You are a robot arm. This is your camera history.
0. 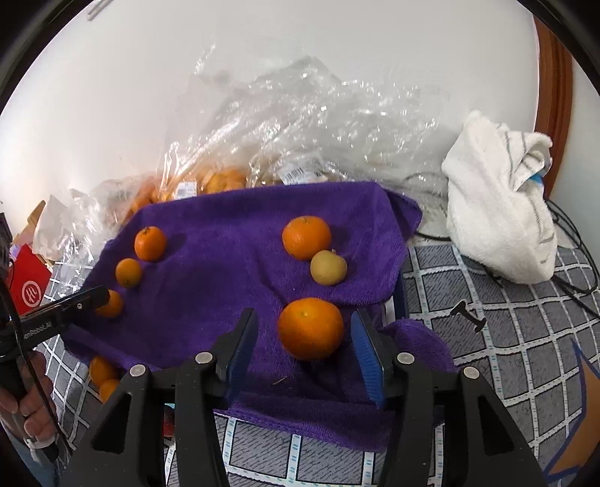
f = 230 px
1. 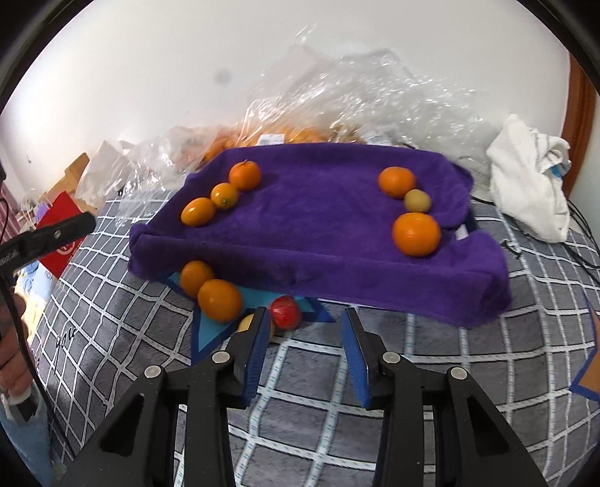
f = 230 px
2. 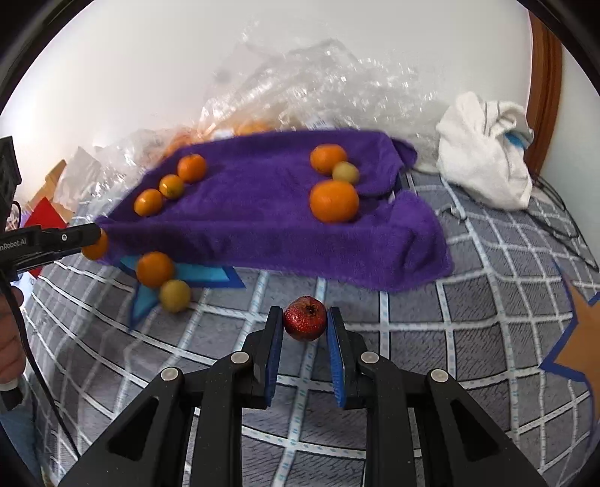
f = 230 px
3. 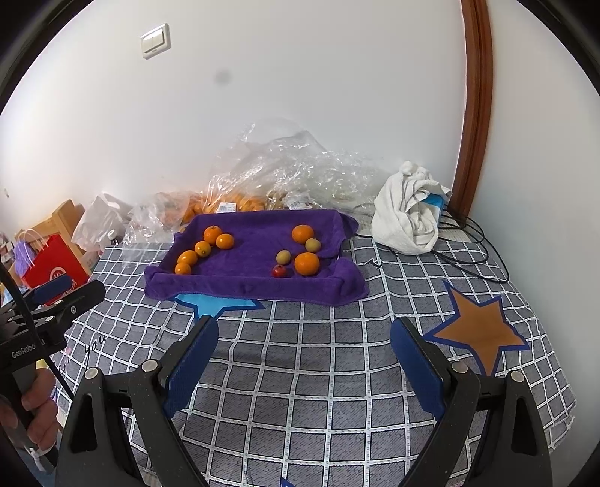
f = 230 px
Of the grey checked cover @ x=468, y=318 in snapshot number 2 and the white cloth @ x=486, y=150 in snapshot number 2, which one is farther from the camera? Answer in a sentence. The farther one is the white cloth.
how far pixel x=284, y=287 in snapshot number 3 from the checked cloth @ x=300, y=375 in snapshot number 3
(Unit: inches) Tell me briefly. Roughly 5.1 inches in a straight line.
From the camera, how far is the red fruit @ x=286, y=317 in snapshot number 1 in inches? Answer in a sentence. I'd estimate 5.9 inches.
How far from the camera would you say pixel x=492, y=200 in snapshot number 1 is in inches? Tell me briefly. Approximately 8.8 inches.
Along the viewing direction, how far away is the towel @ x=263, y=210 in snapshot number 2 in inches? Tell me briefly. About 8.5 inches.
